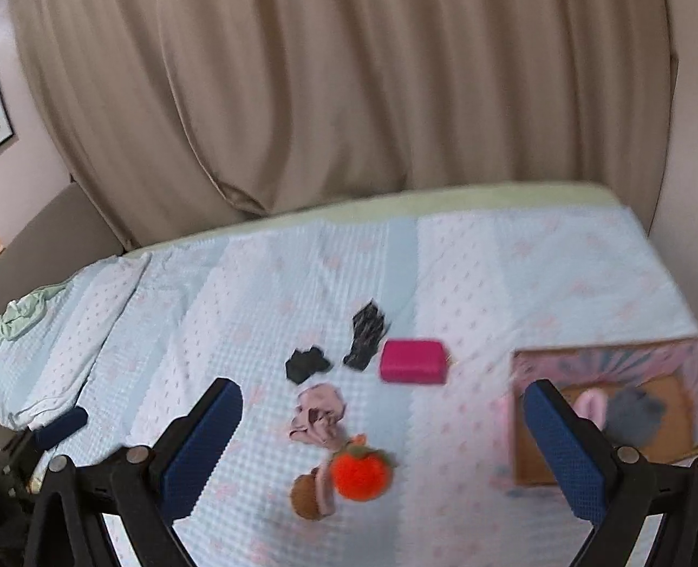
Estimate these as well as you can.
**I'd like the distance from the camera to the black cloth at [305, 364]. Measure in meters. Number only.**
0.551

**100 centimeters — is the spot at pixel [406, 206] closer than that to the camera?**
Yes.

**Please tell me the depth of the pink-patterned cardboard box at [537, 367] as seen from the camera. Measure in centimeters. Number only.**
36.3

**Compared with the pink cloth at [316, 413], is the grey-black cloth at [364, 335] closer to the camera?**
No.

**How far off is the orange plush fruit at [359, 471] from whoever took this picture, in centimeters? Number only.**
37.1

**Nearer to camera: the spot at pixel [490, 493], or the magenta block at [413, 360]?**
spot at pixel [490, 493]

